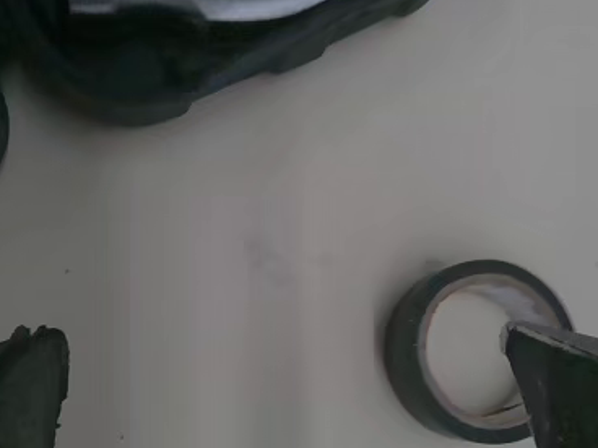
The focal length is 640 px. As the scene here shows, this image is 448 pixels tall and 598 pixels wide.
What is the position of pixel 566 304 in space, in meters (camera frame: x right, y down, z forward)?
(0.081, 0.025, 0.200)

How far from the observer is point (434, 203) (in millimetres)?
200

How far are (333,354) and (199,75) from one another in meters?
0.085

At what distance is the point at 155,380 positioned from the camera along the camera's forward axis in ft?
0.556

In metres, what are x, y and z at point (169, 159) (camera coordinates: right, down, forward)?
(-0.038, -0.019, 0.185)

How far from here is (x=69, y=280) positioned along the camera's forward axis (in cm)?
17.0

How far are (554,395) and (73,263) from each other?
12.8 centimetres

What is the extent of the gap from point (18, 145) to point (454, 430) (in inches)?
5.71

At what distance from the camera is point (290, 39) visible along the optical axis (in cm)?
17.3

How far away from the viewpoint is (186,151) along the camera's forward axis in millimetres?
187

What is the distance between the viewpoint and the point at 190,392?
17.1 centimetres

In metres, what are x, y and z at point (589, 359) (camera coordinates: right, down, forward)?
(0.035, 0.017, 0.080)

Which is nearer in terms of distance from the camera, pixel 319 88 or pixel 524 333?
pixel 524 333

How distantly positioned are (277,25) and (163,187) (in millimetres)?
55

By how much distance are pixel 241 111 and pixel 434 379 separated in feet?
0.318

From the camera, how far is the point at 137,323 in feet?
0.564

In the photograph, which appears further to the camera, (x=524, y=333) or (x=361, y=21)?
(x=361, y=21)

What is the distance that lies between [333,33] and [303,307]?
0.077m

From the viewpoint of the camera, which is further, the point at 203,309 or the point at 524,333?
the point at 203,309

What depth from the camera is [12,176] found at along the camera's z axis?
0.174 m

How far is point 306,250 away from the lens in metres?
0.189
